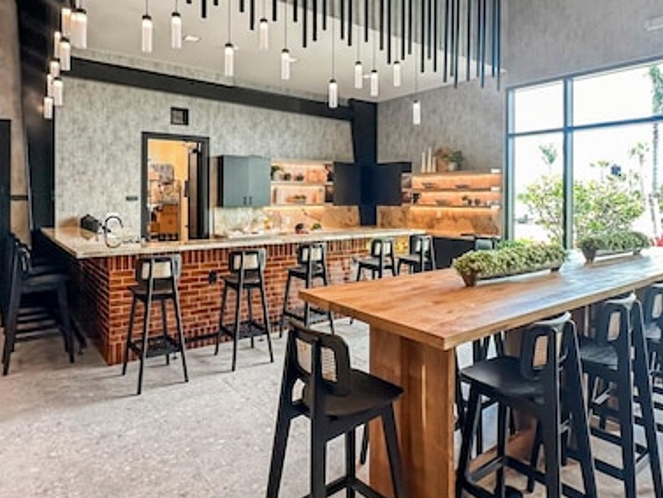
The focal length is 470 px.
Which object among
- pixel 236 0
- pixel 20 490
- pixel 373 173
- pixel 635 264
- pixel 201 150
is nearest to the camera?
pixel 20 490

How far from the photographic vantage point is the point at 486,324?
1.81 metres

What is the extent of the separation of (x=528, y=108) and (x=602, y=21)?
1.45m

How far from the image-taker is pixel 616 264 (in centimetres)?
329

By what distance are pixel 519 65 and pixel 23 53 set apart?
22.4 feet

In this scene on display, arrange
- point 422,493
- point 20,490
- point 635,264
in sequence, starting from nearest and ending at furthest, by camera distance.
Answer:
point 422,493
point 20,490
point 635,264

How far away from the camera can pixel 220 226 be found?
7801 millimetres

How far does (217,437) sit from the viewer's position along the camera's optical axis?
3.01 meters

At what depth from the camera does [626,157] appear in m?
5.73

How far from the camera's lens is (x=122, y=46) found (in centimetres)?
598

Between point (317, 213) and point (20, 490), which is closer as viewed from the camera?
point (20, 490)

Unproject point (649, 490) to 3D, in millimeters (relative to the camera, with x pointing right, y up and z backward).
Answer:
(1583, -1178, -2429)

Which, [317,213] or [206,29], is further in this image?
[317,213]

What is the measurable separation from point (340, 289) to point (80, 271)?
370 cm

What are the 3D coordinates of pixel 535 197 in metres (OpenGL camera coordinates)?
(2.97, 0.76, -6.71)

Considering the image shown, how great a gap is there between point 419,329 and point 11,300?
3796mm

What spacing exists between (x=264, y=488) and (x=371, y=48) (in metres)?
5.06

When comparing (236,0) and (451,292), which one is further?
(236,0)

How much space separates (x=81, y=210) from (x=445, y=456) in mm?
6164

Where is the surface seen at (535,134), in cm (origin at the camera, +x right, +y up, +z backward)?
(295, 166, -657)

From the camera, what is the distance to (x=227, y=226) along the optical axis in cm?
788

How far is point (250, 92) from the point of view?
7731 mm

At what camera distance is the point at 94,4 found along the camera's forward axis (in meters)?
4.46
